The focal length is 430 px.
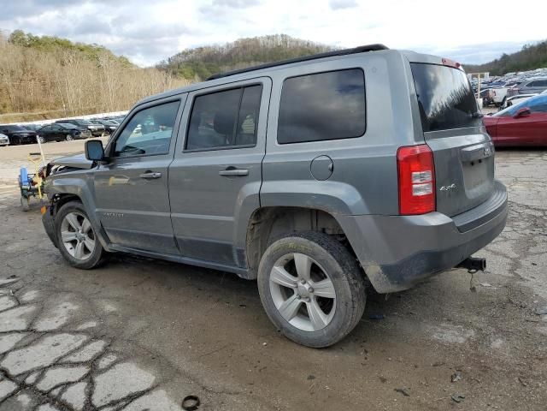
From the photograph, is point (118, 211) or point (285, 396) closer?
point (285, 396)

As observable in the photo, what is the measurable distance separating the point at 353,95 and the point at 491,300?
2.12 meters

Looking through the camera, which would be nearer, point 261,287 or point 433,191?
point 433,191

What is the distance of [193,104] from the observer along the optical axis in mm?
3654

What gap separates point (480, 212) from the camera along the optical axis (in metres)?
2.94

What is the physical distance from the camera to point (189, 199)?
139 inches

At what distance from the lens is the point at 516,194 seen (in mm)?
6871

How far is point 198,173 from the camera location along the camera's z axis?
343 cm

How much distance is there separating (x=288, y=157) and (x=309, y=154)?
167 mm

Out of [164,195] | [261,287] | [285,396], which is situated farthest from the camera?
[164,195]

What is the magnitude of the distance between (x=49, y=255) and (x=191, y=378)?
12.1ft

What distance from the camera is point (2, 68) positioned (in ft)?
211

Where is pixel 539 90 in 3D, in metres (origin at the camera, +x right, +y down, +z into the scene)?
(15.29, -6.60, 24.69)

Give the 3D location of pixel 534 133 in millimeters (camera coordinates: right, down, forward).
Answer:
(6529, -1806, 10750)

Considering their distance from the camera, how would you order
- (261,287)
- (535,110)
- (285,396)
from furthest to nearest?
(535,110), (261,287), (285,396)

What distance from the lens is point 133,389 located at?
266 centimetres

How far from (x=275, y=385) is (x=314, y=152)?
4.86ft

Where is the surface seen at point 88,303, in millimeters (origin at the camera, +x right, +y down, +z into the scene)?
(-1721, 910, 3998)

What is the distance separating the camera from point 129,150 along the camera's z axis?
4.18 meters

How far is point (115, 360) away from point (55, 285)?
1.92 meters

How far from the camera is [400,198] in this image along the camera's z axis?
2502mm

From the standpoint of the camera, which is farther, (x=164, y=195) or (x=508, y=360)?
(x=164, y=195)

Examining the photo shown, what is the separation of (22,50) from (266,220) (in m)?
83.6
